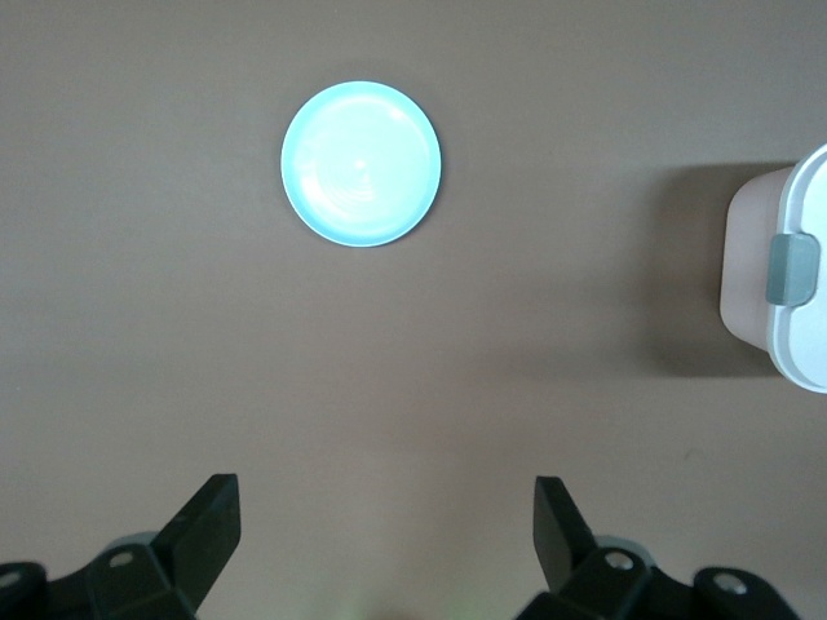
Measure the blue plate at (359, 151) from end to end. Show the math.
True size: about 18.4 cm
Edges: (361, 82), (361, 246)
Size in pixels = 246 - 82 = 164 px
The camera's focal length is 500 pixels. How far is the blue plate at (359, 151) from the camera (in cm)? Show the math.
Distance from the camera = focal length * true size / size in pixels = 500 * 18.4 / 164 = 56.1 cm
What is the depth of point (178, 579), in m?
0.115
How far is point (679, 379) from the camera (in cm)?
62.4
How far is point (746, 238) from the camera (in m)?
0.533
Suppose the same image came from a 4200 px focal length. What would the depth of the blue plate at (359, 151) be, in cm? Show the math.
Distance from the camera = focal length * true size / size in pixels = 4200 * 18.4 / 164 = 471.2 cm
